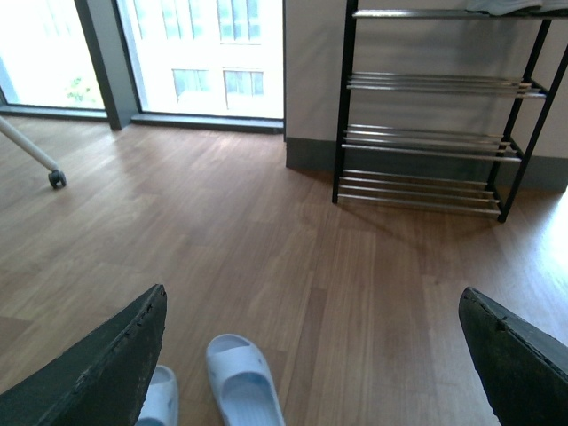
1. i need the depth for point x=478, y=370
Give it in inches. Return JSON.
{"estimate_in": 3.6}
2. Is point x=70, y=277 more remote from the camera than point x=540, y=370? Return JSON.
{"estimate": true}
3. So how far away from us is point x=268, y=329 in this picture, in inches? Return JSON.
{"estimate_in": 28.1}
4. Is point x=260, y=158 further away from the camera than point x=422, y=275? Return JSON.
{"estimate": true}
5. Depth reading at point x=155, y=270, in inches? Return JSON.
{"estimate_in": 33.9}
